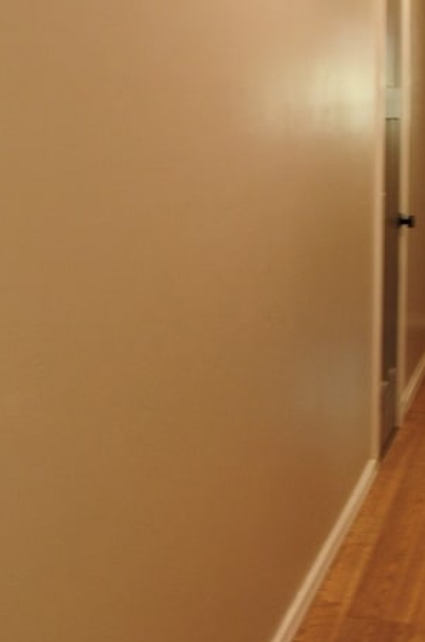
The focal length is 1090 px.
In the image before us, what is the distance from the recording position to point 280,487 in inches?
109

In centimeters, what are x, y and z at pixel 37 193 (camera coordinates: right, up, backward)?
(-23, 17, -141)

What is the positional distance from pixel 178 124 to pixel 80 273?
48 cm

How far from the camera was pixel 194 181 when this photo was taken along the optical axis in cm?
201

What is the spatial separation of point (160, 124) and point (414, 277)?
155 inches

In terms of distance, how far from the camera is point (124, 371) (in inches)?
67.8

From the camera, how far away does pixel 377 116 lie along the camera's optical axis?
4.07m

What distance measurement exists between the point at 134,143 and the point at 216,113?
442 millimetres

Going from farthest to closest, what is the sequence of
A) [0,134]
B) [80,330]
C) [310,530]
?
[310,530] > [80,330] > [0,134]

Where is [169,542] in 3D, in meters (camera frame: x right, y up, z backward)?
(-0.08, -0.39, -1.96)

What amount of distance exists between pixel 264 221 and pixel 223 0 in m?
0.57

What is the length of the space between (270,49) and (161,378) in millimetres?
987

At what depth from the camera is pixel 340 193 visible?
3.41 m

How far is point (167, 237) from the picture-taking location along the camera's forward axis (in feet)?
6.19

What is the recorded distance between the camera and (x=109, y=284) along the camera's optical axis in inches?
64.9

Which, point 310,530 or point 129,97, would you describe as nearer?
point 129,97

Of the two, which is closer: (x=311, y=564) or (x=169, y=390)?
(x=169, y=390)

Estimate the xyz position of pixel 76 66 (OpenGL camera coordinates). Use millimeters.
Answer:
(-188, 353, -1502)

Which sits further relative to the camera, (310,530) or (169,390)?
(310,530)

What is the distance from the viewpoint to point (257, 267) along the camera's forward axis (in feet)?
8.12

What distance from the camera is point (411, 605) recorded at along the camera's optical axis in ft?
10.4

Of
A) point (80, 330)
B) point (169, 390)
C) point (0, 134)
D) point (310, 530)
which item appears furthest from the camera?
point (310, 530)

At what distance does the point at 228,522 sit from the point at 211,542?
124mm
